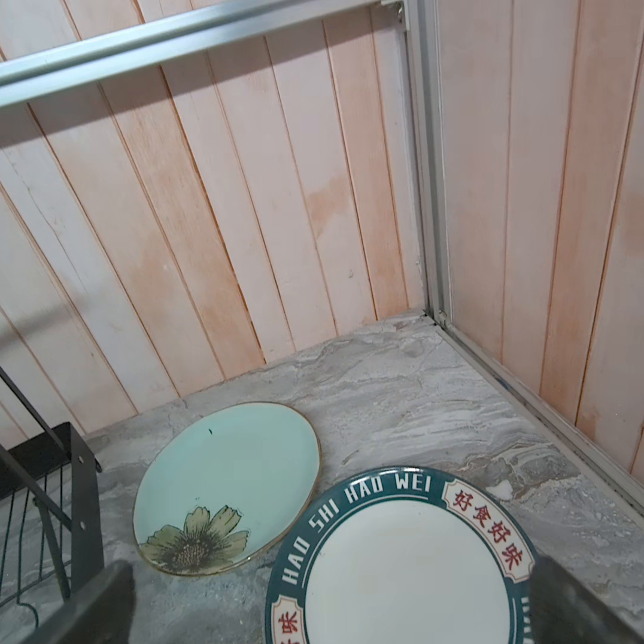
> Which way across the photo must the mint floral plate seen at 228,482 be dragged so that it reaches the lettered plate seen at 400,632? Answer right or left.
right
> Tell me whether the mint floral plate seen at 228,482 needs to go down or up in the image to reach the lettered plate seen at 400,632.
down
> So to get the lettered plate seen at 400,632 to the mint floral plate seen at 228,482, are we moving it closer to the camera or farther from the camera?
farther
